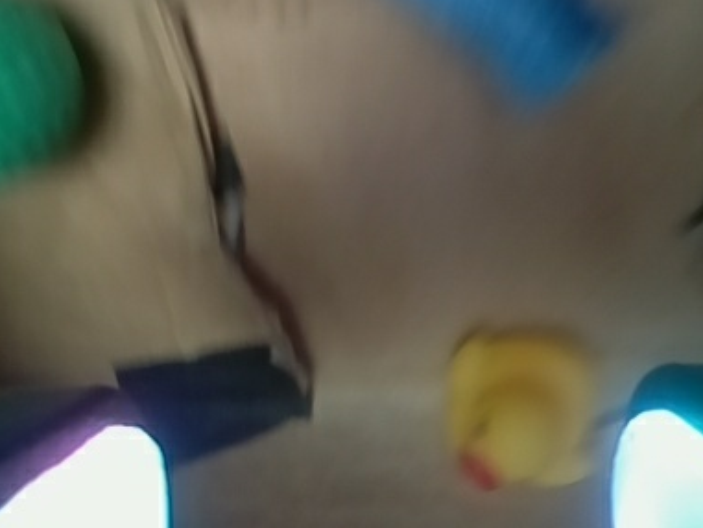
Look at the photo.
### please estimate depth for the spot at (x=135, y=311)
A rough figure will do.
roughly 15 centimeters

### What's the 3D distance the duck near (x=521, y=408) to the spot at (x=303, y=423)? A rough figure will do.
roughly 6 centimeters

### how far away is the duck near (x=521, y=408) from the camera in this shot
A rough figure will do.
roughly 15 centimeters

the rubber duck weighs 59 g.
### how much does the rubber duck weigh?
the rubber duck weighs 59 g.

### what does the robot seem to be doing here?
it looks like the open gripper is moving over some scattered items, maybe to pick one up, though it's hard to tell which.

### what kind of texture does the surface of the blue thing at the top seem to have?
it looks ridged, with faint lines running across it.

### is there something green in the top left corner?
yes, there's a rounded green object in the top left corner.

